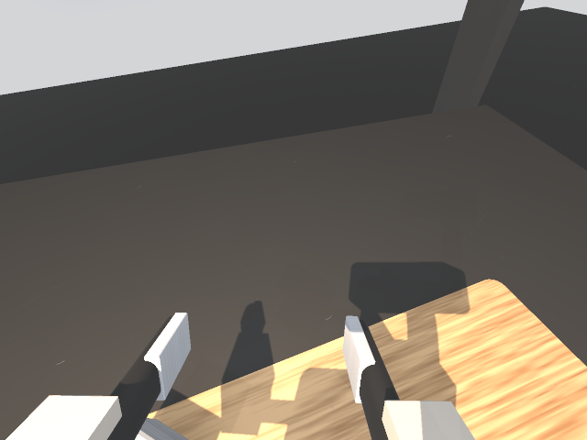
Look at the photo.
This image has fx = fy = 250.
depth offset the surface at (x=395, y=349) relative to the surface at (x=449, y=417)	107 millimetres
more remote of the surface at (x=260, y=401) and the surface at (x=17, y=238)	The surface at (x=17, y=238)
the surface at (x=471, y=154) distance from lens	315 millimetres
the surface at (x=350, y=263) distance from viewpoint	230 millimetres
camera range to the surface at (x=82, y=204)	331 millimetres
